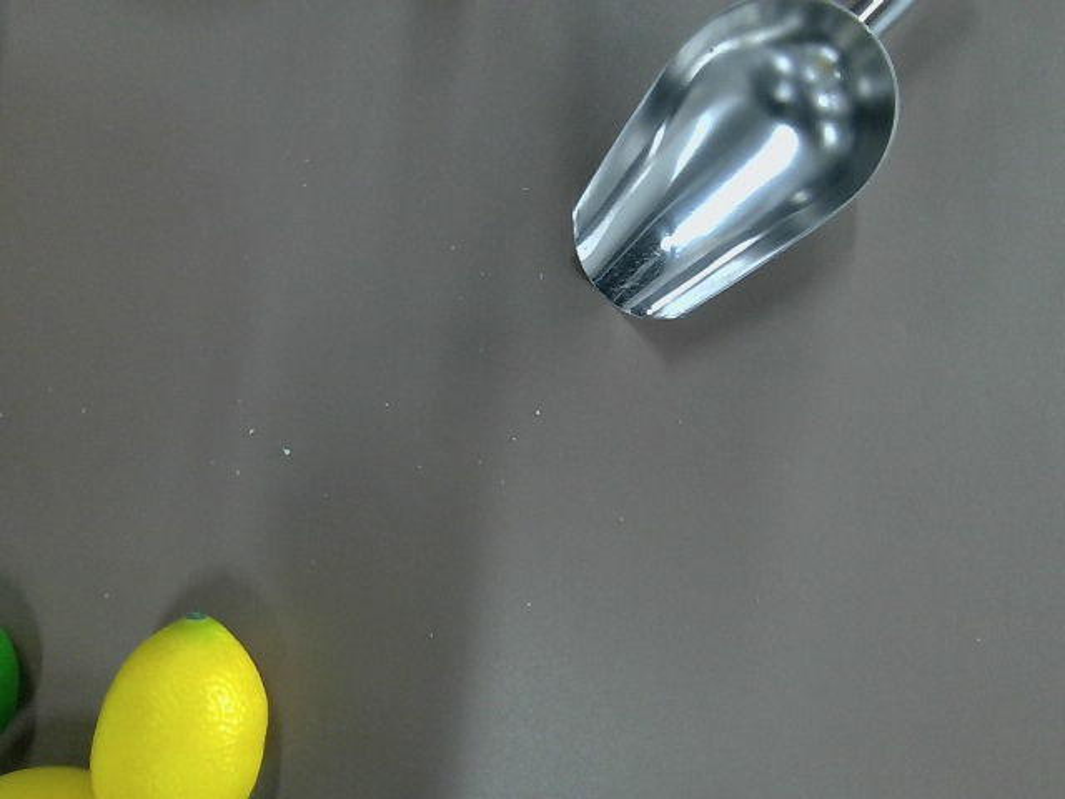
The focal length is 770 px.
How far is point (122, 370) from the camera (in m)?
0.37
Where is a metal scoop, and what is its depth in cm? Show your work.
Location: (762, 125)
Edge pixels: (671, 61), (827, 218)
Span in the image = √((827 − 671)² + (218 − 61)²) = 221 px
Physical span ≈ 9.3 cm
Distance = focal length × physical span / span in the image = 770 × 9.3 / 221 = 32.4 cm
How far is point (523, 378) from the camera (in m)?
0.36
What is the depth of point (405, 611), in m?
0.35
